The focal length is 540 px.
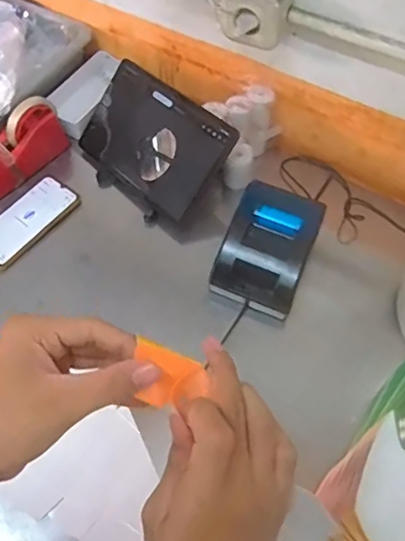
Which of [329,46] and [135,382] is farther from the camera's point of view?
[329,46]

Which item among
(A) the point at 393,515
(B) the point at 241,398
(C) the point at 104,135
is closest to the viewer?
(B) the point at 241,398

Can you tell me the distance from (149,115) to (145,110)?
1.2 centimetres

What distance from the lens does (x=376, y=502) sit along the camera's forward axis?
0.584 m

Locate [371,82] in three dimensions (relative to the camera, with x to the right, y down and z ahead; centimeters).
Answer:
(22.5, -25.1, 71.2)

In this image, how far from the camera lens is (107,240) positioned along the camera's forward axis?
3.087 ft

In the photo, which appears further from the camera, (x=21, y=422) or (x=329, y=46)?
(x=329, y=46)

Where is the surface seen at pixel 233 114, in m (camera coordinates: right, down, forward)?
(0.046, -0.230, 0.780)

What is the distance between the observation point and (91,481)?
636mm

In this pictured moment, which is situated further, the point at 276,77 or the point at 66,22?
the point at 66,22

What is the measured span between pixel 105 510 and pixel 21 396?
0.374 metres

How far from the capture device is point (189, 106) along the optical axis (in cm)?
76.8

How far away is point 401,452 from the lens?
58.7 centimetres

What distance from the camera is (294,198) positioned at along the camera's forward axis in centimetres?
73.6

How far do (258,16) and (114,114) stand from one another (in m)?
0.300

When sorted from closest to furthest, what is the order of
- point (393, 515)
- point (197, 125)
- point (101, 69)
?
point (393, 515) < point (197, 125) < point (101, 69)

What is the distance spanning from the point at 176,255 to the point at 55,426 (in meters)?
0.635

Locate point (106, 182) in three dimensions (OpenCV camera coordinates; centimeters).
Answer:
(-15.6, -14.2, 85.6)

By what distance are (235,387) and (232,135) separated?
1.513ft

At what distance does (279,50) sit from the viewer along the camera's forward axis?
0.730 m

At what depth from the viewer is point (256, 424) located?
0.352 m

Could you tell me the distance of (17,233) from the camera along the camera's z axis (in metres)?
0.805
